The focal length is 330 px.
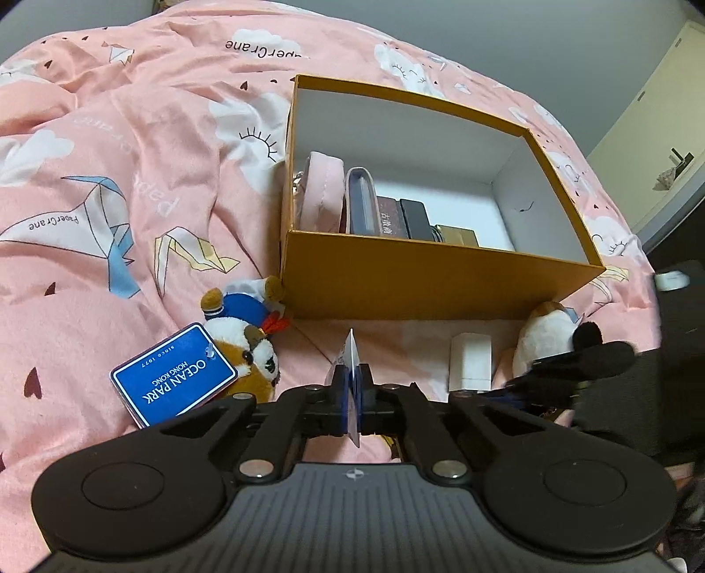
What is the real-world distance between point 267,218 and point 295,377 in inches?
5.89

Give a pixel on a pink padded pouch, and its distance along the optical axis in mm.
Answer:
(320, 194), 192 mm

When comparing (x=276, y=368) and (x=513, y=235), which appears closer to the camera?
(x=276, y=368)

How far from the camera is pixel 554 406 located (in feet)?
0.574

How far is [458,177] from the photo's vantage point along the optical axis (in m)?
0.406

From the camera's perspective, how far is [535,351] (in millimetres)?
249

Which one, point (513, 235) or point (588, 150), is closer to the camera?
point (513, 235)

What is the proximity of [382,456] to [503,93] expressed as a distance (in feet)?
3.893

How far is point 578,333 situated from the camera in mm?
218

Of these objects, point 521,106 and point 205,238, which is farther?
point 521,106

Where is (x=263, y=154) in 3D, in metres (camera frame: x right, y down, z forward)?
(-0.106, -0.150, 0.340)

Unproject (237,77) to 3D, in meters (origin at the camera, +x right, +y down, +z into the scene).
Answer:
(-0.154, -0.270, 0.339)

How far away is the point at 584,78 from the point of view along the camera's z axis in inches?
51.94

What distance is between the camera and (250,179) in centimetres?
30.7

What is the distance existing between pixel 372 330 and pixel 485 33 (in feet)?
5.698

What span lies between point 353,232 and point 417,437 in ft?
0.511

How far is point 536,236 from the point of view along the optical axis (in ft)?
1.092

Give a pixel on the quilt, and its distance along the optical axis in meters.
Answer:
(110, 176), 0.188 meters

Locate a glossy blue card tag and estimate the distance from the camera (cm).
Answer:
(174, 379), 13.2 cm

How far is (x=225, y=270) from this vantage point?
25.7 cm
